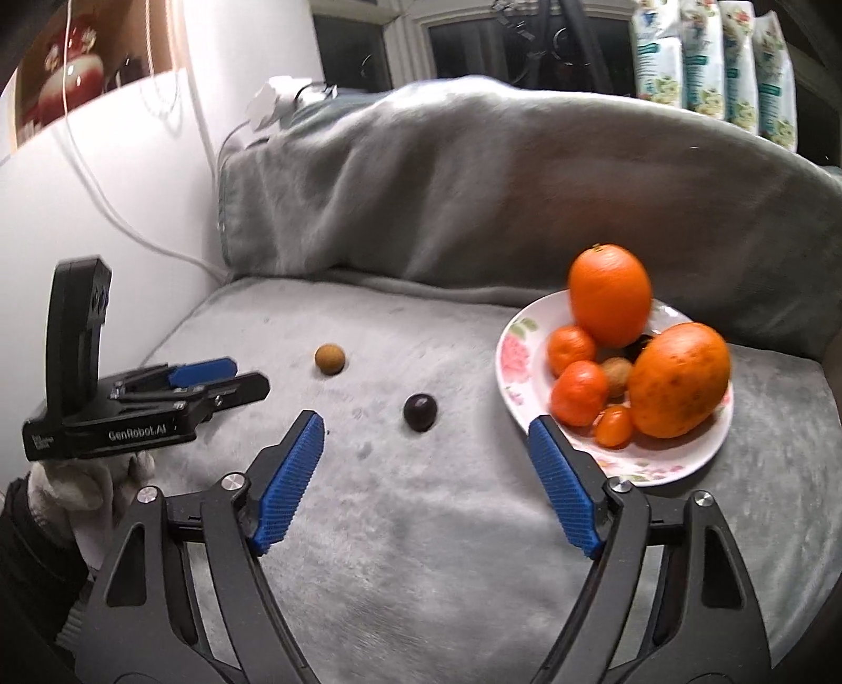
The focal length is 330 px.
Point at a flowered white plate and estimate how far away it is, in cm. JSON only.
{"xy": [650, 461], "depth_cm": 13.9}
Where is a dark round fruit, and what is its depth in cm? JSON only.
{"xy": [419, 409], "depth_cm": 20.5}
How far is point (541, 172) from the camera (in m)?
0.21
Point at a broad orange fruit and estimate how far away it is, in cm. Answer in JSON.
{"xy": [609, 285], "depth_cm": 18.3}
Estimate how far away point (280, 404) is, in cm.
24.8
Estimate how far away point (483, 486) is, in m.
0.17
